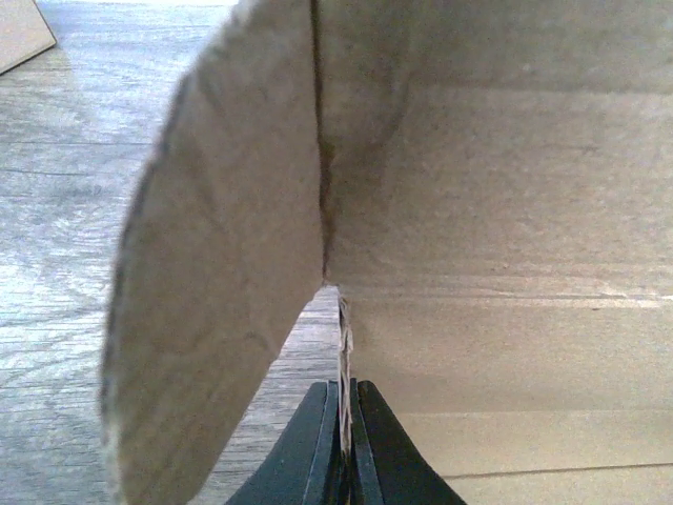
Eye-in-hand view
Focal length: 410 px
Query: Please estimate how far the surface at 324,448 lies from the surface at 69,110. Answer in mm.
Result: The distance is about 361 mm.
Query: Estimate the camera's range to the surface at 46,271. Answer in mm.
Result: Maybe 231 mm.
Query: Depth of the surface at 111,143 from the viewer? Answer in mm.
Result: Its depth is about 298 mm.
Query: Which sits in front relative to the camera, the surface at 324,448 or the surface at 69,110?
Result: The surface at 324,448 is closest.
